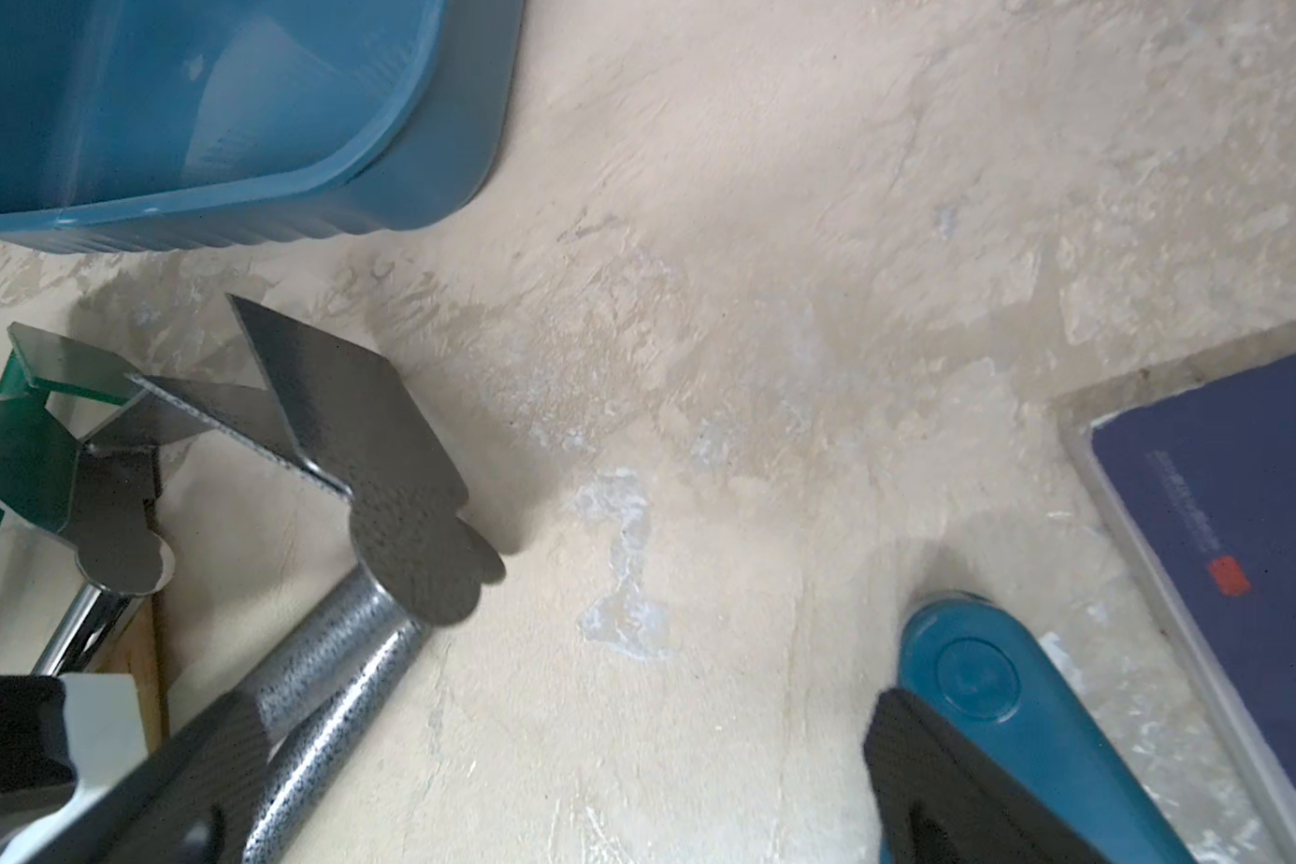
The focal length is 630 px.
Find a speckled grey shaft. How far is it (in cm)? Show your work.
Pixel: (304, 672)
Opposite edges: (290, 631), (343, 687)
Apparent size = √((343 - 290)² + (687 - 631)²) = 77 px
Actual size ≈ 2.6 cm
Depth = focal length · actual size / apparent size = 630 · 2.6 / 77 = 21.3 cm
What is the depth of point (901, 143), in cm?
20.3
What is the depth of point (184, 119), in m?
0.371
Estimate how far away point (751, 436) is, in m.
0.205
